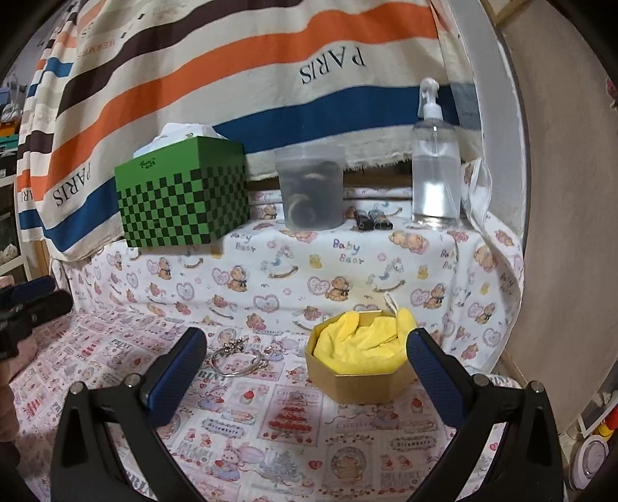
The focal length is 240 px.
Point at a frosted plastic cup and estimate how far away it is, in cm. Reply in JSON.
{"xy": [309, 171], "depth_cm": 26.5}
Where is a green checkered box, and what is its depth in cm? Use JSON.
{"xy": [181, 194], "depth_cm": 25.1}
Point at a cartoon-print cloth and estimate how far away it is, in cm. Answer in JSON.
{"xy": [262, 436], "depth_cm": 16.7}
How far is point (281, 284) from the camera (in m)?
0.301
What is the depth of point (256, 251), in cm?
29.0
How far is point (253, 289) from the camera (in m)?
0.307
